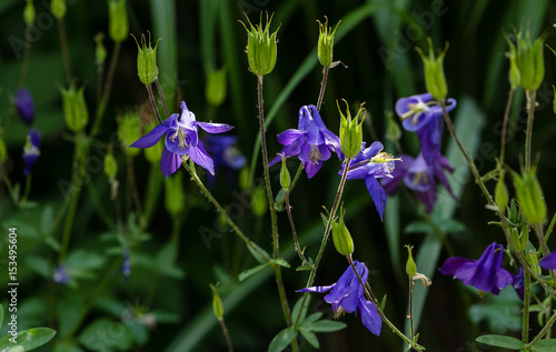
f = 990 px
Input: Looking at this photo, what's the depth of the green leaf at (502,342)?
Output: 42.1 cm
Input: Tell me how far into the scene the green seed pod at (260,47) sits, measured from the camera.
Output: 40.9 cm
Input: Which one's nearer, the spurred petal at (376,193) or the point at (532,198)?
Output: The point at (532,198)
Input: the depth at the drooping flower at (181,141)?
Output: 41.5 cm
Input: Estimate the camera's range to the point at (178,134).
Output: 41.6 cm
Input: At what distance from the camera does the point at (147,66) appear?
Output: 41.1 cm
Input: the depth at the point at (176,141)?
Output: 41.6 cm
